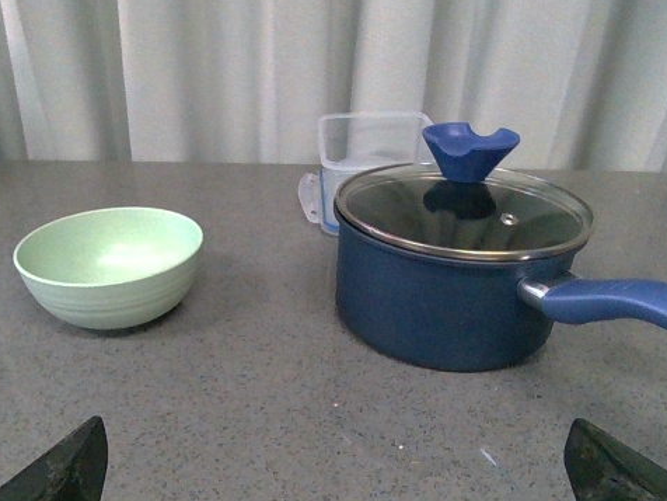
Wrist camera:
Approach-axis distance from fingertips to the long handle, please. A rough figure will do.

About 16cm, forward only.

distance from camera to the green bowl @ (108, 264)? A rough figure will do.

That's 47cm.

Determine if the green bowl is positioned left of the end effector.

yep

Which side would I find the long handle on relative to my fingers, left or right?

Hmm, right.

